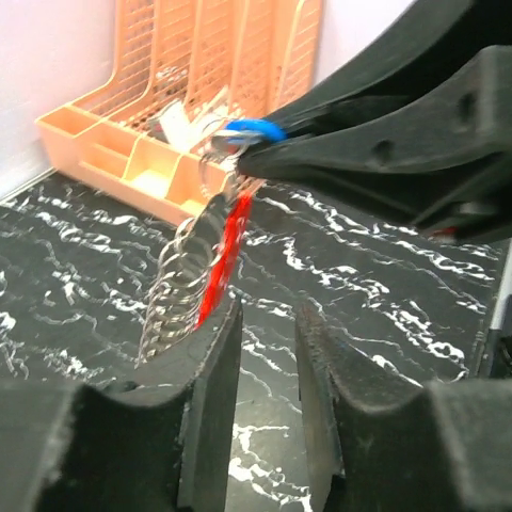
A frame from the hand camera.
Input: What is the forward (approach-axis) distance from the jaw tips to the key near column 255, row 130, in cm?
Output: 5.7
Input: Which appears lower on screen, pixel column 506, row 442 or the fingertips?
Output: pixel column 506, row 442
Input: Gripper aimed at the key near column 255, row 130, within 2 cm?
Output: no
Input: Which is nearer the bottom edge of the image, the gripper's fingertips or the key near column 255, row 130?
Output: the gripper's fingertips
